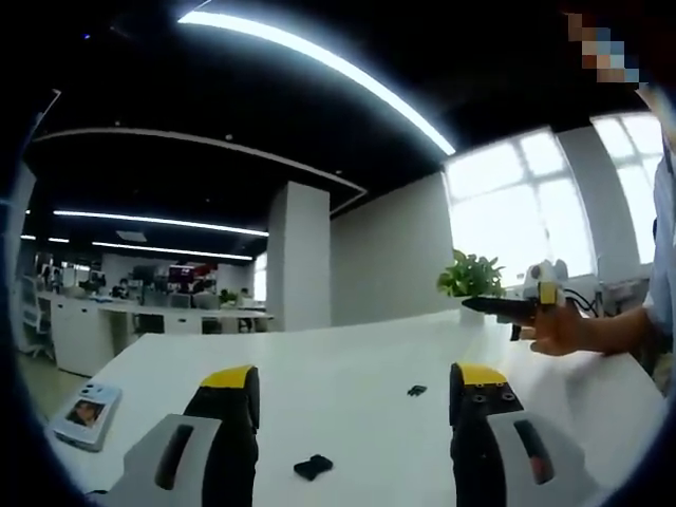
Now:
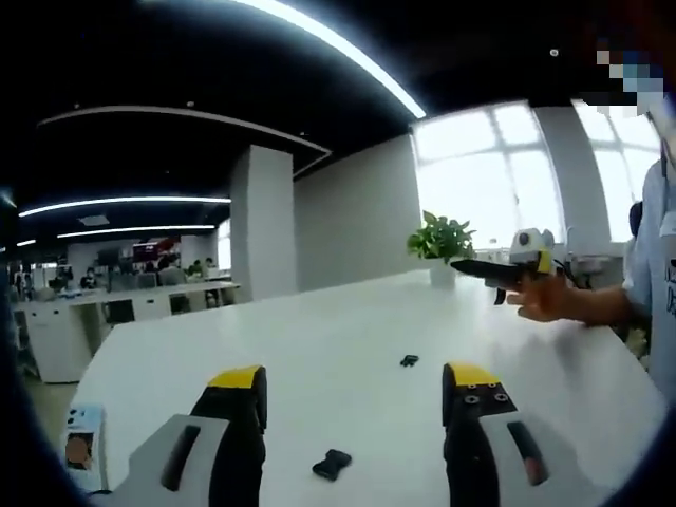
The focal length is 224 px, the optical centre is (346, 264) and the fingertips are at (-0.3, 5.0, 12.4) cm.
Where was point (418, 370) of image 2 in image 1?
[423, 399]
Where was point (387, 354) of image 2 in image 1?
[396, 383]
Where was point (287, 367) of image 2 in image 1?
[299, 386]
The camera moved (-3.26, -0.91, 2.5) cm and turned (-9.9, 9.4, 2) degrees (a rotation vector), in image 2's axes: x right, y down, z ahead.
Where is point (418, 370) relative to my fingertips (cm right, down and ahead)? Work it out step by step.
In image 1: (423, 399)
Lens distortion: too large to triangulate
Depth by eye ≈ 26.3 cm
Right of the camera ≈ 9.5 cm
Down from the camera ≈ 14.1 cm
Offset = (right, down, depth) - fingertips = (9.5, 14.1, 26.3) - (-0.3, 5.0, 12.4) = (9.8, 9.1, 13.9) cm
Is that point where the fingertips would close? no
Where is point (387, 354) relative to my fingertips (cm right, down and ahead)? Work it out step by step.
In image 1: (396, 383)
Lens distortion: too large to triangulate
Depth by eye ≈ 32.7 cm
Right of the camera ≈ 6.3 cm
Down from the camera ≈ 14.1 cm
Offset = (right, down, depth) - fingertips = (6.3, 14.1, 32.7) - (-0.3, 5.0, 12.4) = (6.6, 9.1, 20.3) cm
Is that point where the fingertips would close? no
